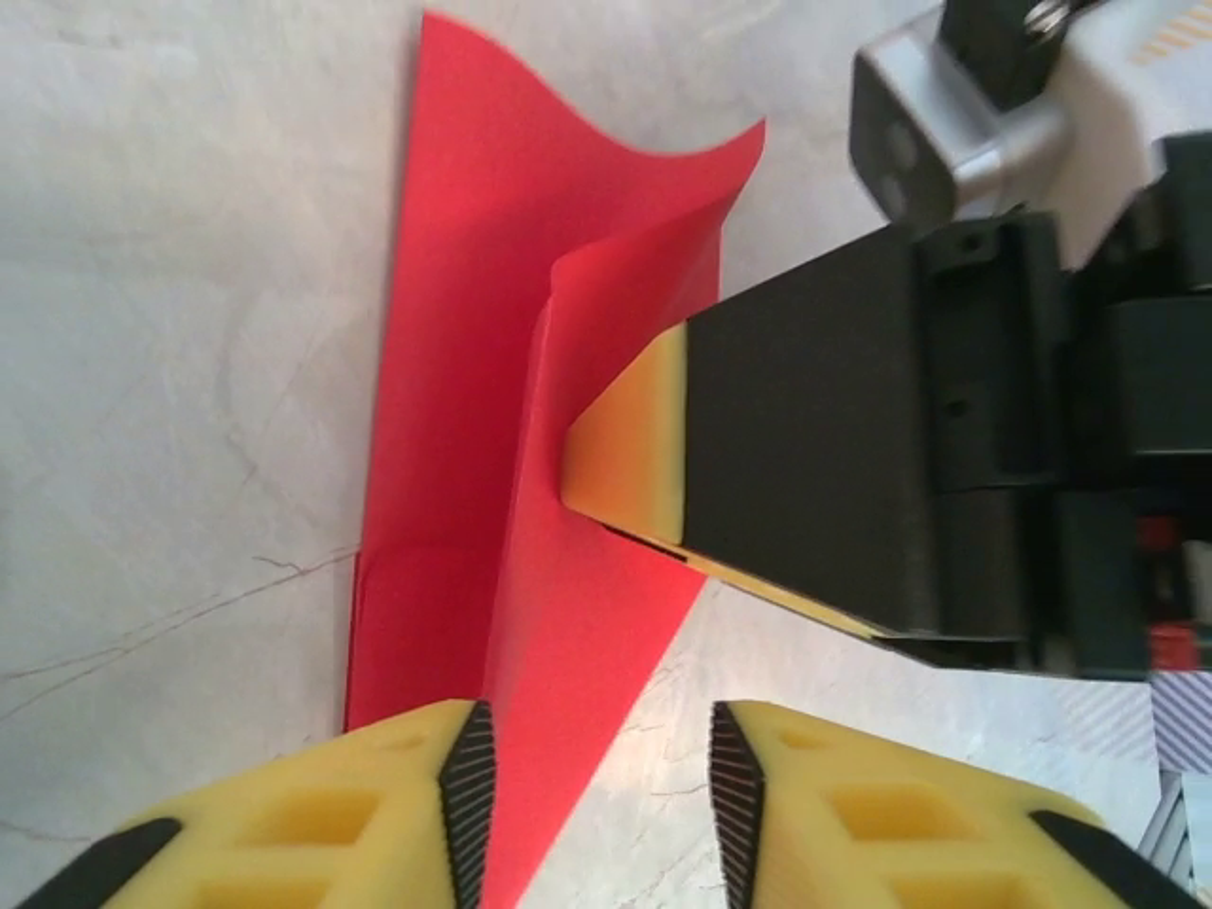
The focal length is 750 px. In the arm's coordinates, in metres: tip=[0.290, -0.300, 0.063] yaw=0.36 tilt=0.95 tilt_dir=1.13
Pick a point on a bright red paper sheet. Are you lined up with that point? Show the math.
Bright red paper sheet: at (557, 245)
Where the gripper would land if lowered straight down: (405, 695)
Error right in the image ~ 0.031 m
Error up in the image ~ 0.089 m
Image right, in the arm's axes = (cos(yaw), sin(yaw)) = (cos(0.36), sin(0.36)) = (0.936, 0.352)
Image up, in the arm's axes = (-sin(yaw), cos(yaw)) = (-0.352, 0.936)
Move = error right * image right + error up * image up = 0.031 * (0.936, 0.352) + 0.089 * (-0.352, 0.936) = (-0.002, 0.094) m
New position = tip + move = (0.290, -0.300) + (-0.002, 0.094) = (0.288, -0.206) m
Length of the move = sqrt((-0.002)**2 + 0.094**2) = 0.094 m
Lined up (within 0.02 m)? 0.094 >= 0.02, so no
